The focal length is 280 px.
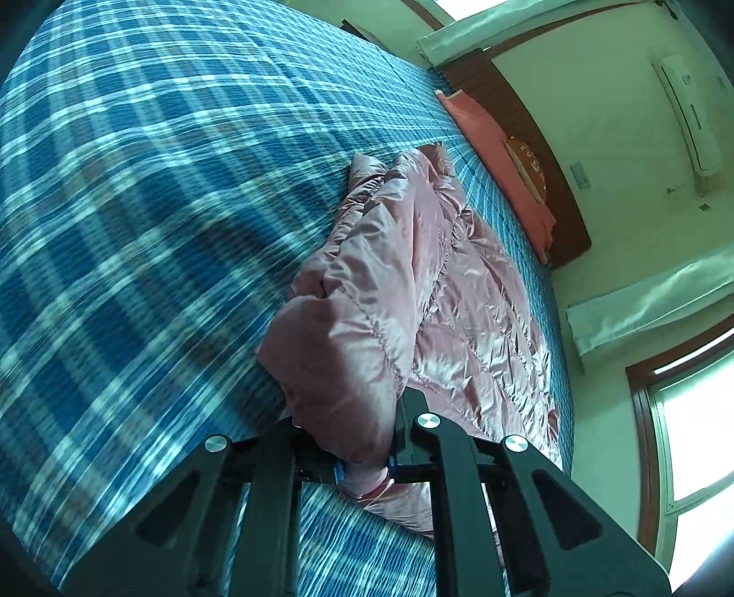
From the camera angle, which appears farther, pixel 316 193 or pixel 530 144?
pixel 530 144

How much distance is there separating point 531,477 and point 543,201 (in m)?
1.626

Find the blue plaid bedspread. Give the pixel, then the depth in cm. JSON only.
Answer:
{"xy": [138, 184], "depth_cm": 9.5}

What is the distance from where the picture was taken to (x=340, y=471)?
6.8 cm

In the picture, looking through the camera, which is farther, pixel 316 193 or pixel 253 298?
pixel 316 193

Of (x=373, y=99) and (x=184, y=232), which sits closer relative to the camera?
(x=184, y=232)

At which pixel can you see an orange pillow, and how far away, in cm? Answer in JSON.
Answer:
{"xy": [505, 152], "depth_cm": 115.7}

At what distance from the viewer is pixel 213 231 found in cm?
12.3

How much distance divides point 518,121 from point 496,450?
1884mm

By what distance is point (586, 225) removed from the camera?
1501mm

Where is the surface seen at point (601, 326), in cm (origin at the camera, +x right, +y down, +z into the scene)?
(87.8, 10.1, 78.7)

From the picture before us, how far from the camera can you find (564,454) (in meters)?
0.578

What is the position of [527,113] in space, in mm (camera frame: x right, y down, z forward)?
(979, -1143, 1244)

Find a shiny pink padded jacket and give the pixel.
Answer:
(381, 285)

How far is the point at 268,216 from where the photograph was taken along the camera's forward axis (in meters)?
0.152

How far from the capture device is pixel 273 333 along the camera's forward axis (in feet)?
0.272

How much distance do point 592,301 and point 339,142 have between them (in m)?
1.075

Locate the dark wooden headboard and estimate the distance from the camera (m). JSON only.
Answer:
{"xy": [566, 222], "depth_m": 1.491}

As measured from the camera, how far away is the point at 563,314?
4.179ft

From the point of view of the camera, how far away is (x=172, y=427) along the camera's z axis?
0.270 ft

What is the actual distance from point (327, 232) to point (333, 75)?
0.935 ft
